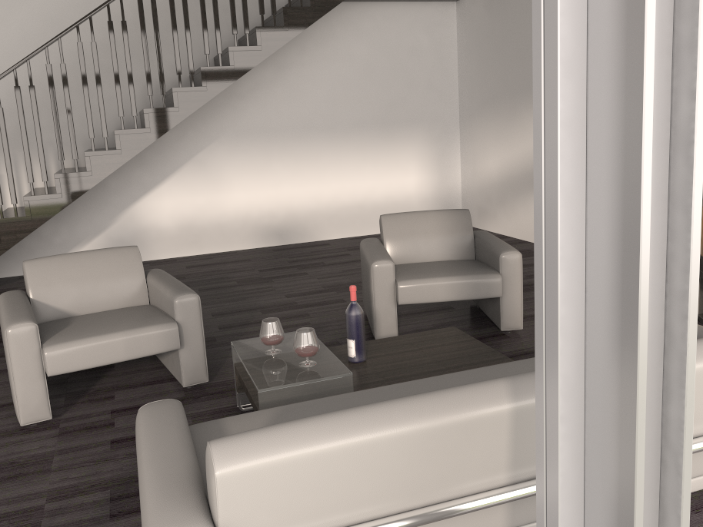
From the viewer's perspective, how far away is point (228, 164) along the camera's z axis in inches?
296

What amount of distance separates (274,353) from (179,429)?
1176 millimetres

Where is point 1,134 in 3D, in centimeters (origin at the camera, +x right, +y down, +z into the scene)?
(-302, -112, 587)

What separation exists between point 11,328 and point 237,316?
2014mm

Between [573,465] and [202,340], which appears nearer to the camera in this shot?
[573,465]

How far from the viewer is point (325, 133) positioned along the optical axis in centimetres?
781

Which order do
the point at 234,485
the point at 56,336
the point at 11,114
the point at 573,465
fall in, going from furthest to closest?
the point at 11,114, the point at 56,336, the point at 234,485, the point at 573,465

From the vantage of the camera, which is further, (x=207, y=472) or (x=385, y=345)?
(x=385, y=345)

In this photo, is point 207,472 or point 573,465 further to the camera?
point 207,472

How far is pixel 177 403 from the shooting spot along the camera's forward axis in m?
2.18

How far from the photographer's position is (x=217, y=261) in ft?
23.5

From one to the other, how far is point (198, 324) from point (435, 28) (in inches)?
223

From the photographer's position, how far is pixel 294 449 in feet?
4.93

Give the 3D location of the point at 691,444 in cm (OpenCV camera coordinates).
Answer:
(57, 30, 115)

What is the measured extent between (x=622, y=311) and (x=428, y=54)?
7416mm

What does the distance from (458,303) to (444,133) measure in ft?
12.3

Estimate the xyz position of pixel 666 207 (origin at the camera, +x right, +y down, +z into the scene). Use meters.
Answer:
(0.51, -0.09, 1.11)

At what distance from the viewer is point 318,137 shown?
7.80 metres

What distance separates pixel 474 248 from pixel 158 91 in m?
4.11

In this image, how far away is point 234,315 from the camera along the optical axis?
5.10 meters

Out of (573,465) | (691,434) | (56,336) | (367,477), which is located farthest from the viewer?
(56,336)

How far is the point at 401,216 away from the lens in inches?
189

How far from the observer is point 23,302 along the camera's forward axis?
141 inches
